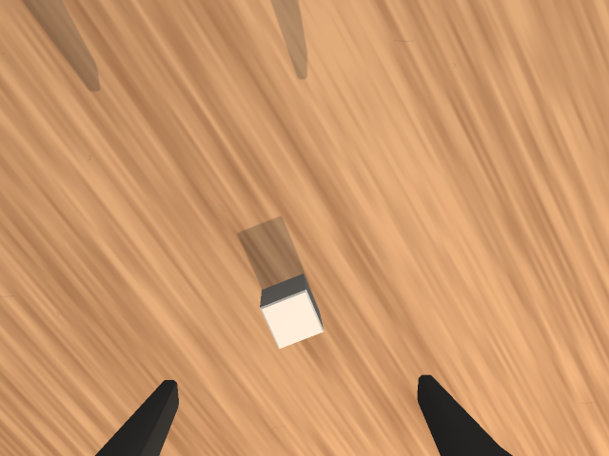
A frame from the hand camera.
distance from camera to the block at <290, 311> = 7.3 inches
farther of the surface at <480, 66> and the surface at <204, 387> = the surface at <204, 387>
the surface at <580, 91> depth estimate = 7.6 inches
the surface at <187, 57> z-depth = 7.0 inches
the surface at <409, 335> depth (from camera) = 8.5 inches
